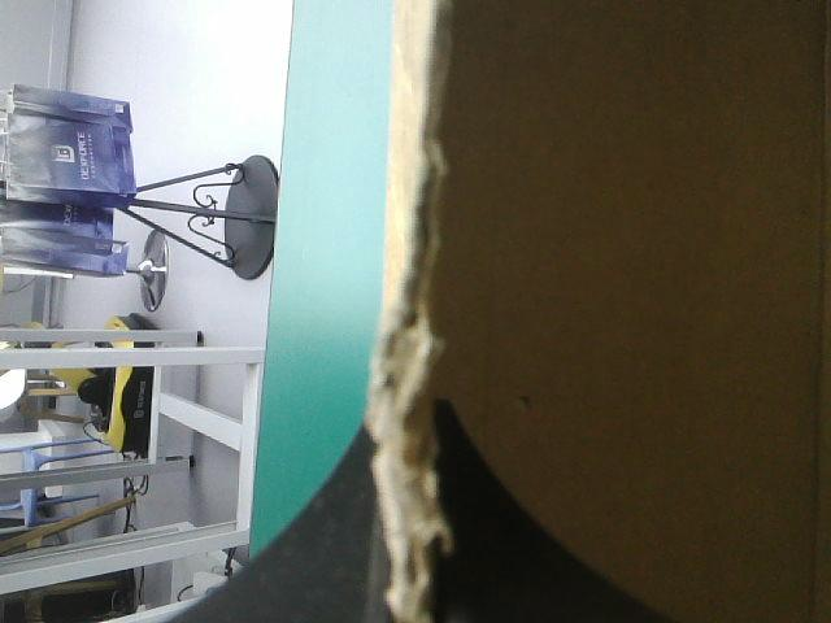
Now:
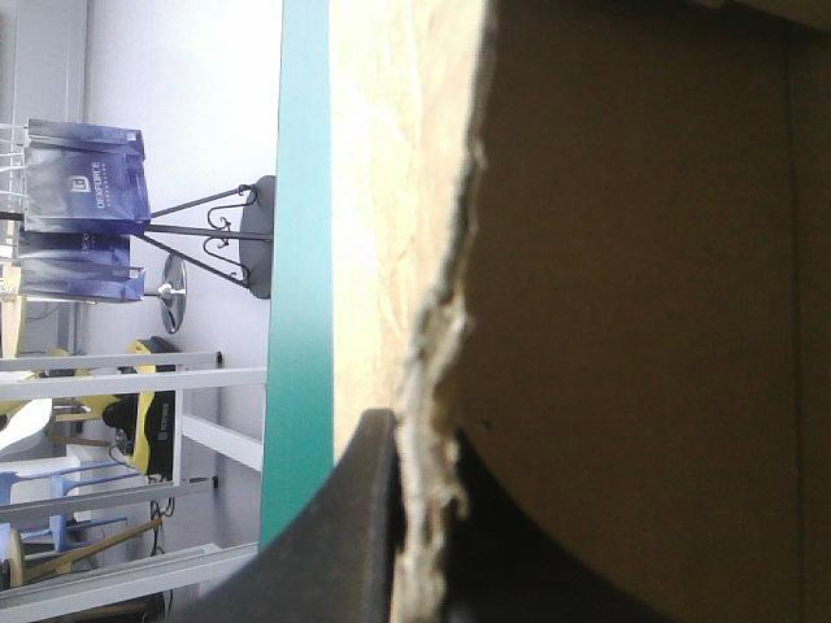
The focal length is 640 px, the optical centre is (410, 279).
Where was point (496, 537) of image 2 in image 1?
on the gripper
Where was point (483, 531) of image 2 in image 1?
on the gripper
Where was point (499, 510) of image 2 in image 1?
on the gripper
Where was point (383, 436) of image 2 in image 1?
on the gripper
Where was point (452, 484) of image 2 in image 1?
on the gripper
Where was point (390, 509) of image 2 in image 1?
on the gripper
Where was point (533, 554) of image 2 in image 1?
on the gripper
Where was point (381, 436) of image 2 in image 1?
on the gripper
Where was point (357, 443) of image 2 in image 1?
on the gripper
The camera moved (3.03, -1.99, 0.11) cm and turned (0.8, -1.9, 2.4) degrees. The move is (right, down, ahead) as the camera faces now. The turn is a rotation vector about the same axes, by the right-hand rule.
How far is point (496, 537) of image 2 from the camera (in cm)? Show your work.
Same point in image 1: it moves with the camera, so can't triangulate
Depth ≈ 7.4 cm
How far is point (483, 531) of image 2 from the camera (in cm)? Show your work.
Same point in image 1: it moves with the camera, so can't triangulate
Depth ≈ 7.5 cm
